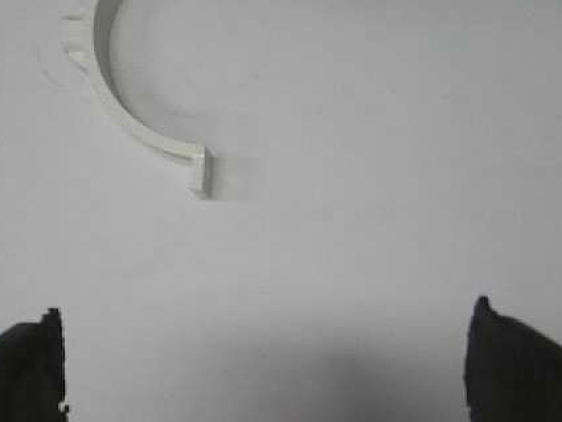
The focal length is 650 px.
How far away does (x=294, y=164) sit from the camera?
0.989 ft

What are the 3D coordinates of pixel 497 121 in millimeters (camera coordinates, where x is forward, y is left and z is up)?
(299, -98, 41)

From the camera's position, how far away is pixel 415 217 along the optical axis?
0.293m

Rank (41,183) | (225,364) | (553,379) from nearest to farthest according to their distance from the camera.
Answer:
(553,379)
(225,364)
(41,183)

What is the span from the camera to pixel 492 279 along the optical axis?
28.5cm

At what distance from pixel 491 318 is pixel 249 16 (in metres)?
0.241

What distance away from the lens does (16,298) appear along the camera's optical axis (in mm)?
296

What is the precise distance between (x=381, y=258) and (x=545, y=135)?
0.302 ft

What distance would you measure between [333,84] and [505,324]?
0.216m

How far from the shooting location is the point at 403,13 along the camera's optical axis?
31.3 cm

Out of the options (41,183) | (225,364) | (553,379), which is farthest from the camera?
(41,183)

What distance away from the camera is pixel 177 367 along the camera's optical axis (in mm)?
286

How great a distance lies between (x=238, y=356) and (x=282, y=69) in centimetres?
13.6

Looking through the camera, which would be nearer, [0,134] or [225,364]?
[225,364]

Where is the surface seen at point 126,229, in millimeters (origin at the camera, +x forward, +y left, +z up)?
(300, 72, -9)

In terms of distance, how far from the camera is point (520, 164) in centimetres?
29.4

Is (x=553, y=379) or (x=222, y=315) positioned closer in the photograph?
(x=553, y=379)

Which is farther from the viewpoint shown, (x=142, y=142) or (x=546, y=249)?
(x=142, y=142)

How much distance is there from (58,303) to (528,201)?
0.216 meters

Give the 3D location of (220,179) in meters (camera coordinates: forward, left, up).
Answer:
(0.302, 0.029, 0.015)

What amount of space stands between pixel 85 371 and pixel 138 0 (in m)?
0.181

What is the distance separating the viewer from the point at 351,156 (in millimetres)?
300

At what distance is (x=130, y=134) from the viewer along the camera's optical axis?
310 mm
